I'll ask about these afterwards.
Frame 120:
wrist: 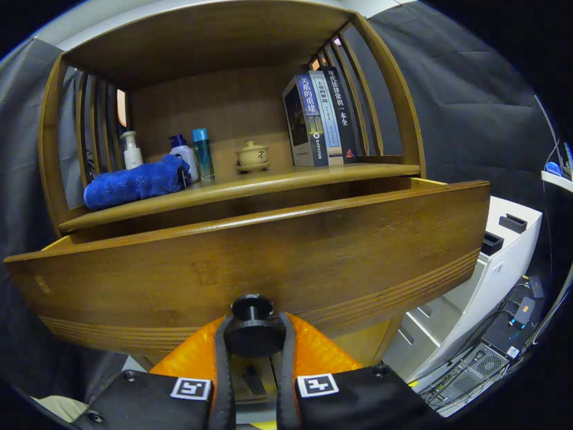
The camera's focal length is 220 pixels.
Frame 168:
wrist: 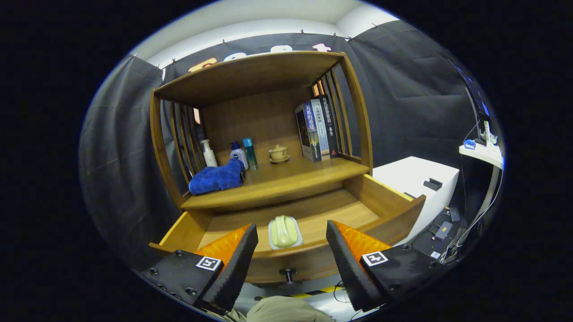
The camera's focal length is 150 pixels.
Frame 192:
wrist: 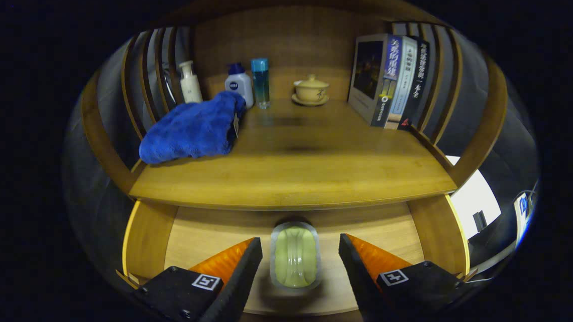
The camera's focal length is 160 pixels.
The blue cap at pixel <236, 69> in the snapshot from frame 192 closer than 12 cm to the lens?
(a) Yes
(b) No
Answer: b
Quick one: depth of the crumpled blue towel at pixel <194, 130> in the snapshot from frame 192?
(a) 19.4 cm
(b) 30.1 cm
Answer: a
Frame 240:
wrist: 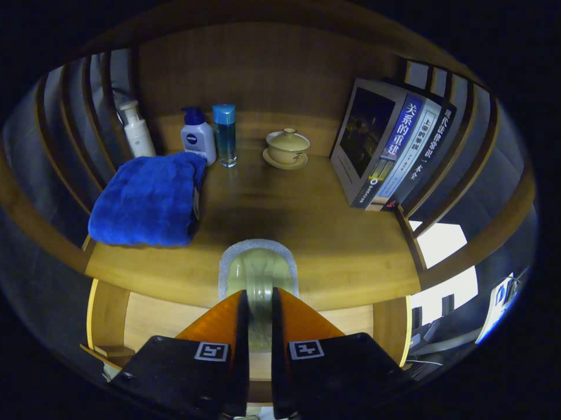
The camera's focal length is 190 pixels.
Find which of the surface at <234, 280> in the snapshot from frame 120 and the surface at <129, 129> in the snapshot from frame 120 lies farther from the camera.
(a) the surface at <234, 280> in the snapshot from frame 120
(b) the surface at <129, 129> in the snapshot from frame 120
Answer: b
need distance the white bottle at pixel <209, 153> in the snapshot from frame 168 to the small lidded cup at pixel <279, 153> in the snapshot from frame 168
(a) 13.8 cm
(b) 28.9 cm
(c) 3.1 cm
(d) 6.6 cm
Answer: b
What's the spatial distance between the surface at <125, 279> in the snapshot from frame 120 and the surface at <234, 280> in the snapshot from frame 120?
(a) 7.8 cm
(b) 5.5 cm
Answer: a
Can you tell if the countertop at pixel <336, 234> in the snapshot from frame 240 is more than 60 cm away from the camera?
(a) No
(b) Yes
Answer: a
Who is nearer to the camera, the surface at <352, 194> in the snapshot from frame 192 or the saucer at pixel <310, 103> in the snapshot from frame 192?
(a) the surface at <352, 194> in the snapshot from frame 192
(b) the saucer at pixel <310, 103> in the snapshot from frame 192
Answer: a
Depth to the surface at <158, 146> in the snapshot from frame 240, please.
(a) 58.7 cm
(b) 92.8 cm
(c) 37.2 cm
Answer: c
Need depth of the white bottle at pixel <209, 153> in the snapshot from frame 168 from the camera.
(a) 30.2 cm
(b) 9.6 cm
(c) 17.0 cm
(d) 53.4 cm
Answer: d
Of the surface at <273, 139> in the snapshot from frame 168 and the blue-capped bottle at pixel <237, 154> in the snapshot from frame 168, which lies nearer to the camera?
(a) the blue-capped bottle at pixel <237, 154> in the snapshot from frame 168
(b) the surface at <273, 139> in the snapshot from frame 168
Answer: a
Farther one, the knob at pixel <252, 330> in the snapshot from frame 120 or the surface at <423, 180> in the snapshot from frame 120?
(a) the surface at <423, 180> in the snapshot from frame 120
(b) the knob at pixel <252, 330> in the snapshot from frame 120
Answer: a
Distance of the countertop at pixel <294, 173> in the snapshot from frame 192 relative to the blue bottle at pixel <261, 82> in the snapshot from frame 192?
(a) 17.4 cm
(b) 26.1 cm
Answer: b
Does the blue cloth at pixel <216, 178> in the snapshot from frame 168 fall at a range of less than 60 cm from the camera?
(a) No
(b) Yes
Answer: b
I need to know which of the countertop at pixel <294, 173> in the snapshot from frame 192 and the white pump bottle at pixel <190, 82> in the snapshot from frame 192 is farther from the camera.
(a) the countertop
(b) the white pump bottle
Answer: b
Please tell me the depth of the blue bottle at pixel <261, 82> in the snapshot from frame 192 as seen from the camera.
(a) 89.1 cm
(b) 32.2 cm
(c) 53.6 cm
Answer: b
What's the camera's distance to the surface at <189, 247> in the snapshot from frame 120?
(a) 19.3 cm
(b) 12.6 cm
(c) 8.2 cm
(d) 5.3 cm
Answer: b
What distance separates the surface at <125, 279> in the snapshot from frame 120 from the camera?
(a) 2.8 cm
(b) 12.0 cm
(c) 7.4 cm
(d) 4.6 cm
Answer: b
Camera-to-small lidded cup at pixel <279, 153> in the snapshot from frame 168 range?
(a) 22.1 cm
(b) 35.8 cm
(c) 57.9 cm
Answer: c
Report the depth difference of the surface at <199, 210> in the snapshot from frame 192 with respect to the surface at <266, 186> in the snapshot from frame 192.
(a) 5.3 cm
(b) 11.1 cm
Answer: b
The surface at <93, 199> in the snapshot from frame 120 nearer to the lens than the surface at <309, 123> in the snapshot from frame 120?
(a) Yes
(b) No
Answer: a
